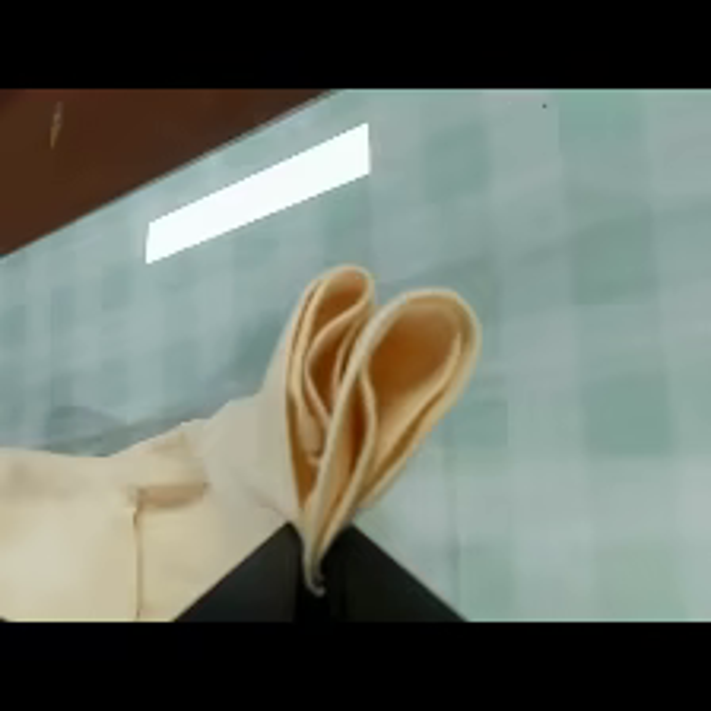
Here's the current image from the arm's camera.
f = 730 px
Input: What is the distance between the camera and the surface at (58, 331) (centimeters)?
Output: Approximately 63.8 centimeters.
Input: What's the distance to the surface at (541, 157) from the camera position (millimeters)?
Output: Its depth is about 370 millimeters.
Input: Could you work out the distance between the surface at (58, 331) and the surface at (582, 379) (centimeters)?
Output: Around 45.8 centimeters.
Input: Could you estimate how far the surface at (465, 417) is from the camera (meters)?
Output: Approximately 0.380 meters.
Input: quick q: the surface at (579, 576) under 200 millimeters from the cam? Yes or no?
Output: No.
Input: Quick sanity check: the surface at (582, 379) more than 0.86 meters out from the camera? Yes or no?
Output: No.
